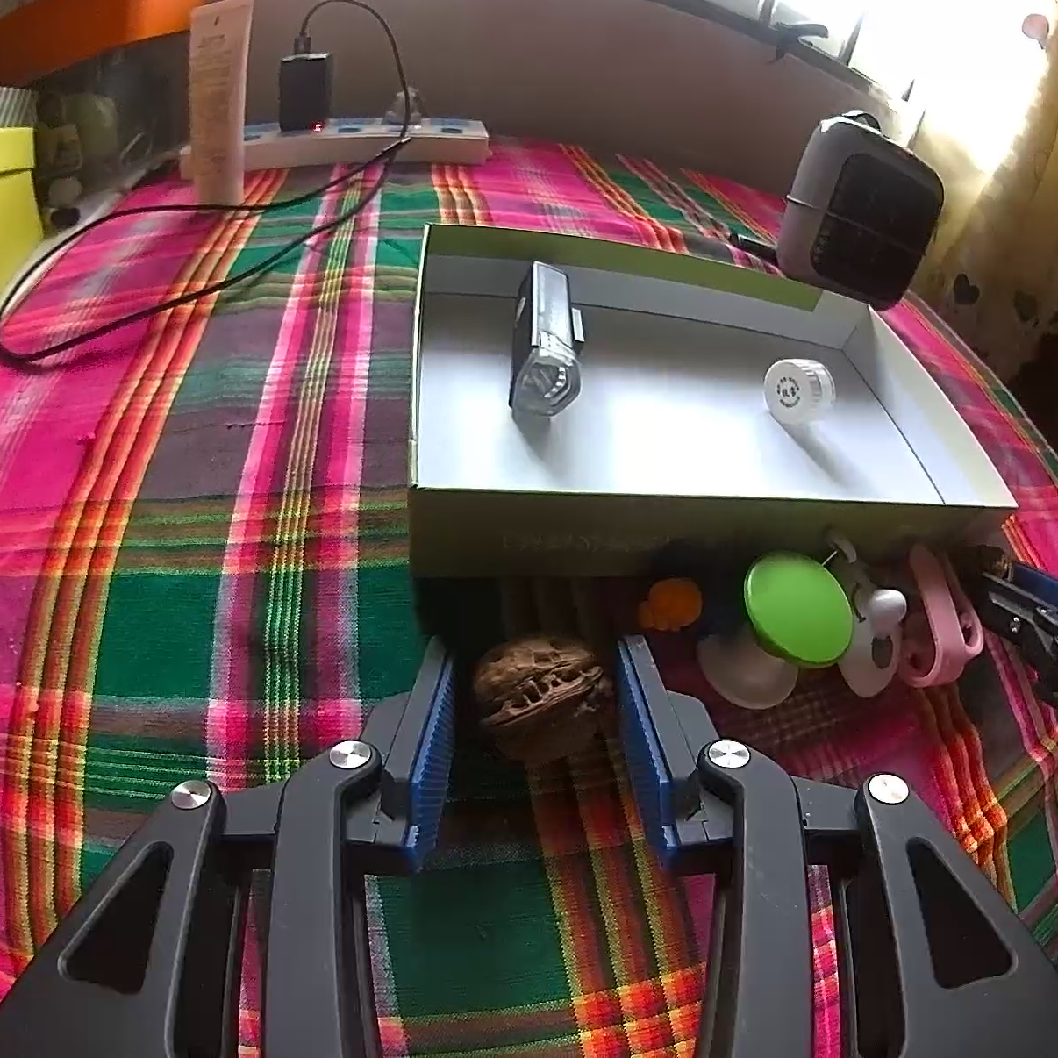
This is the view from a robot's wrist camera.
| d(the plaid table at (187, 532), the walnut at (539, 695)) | 0.110 metres |
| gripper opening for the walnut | 0.028 metres |
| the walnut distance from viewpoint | 0.106 metres |
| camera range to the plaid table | 0.133 metres |
